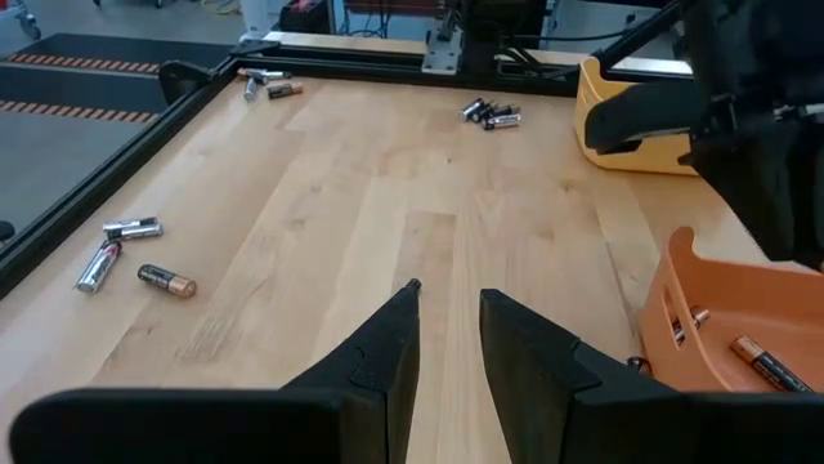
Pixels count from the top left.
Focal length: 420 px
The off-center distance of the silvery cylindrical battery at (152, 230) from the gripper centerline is 250 mm to the left.
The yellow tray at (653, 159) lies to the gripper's right.
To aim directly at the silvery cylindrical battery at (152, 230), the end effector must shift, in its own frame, down.
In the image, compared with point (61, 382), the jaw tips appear higher.
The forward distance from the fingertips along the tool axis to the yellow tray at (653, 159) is 359 mm.
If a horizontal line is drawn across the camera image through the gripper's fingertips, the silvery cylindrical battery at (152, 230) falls above it.
